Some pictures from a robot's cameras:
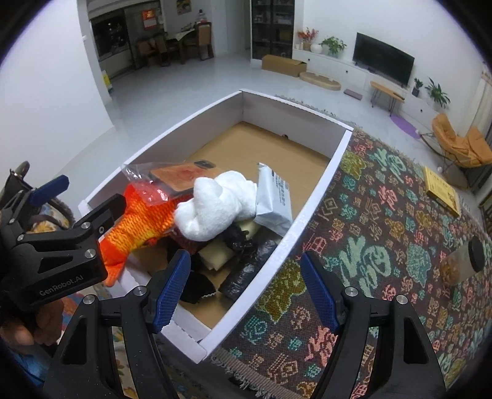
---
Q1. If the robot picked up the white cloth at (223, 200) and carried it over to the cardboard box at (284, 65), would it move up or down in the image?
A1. up

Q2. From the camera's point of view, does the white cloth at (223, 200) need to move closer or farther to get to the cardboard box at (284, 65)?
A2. farther

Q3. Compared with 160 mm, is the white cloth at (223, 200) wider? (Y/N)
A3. N

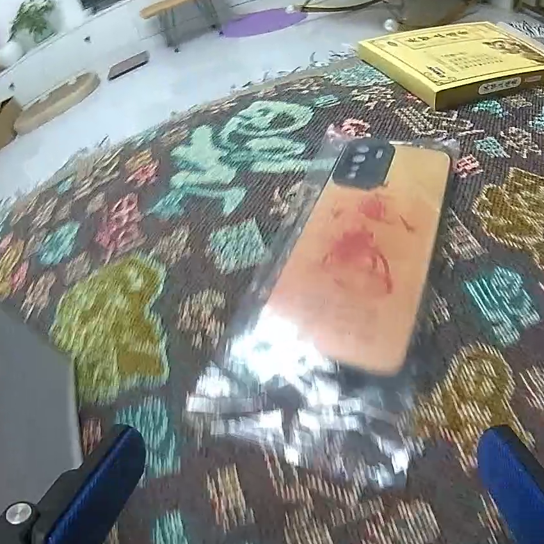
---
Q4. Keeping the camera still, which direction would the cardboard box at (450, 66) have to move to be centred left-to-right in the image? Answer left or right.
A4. left

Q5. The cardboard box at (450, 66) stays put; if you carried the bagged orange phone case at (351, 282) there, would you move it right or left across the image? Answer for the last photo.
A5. right

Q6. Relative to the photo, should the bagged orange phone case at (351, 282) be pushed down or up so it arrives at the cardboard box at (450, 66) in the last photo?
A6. up

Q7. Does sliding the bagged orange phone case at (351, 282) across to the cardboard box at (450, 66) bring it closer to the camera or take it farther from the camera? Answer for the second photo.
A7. farther

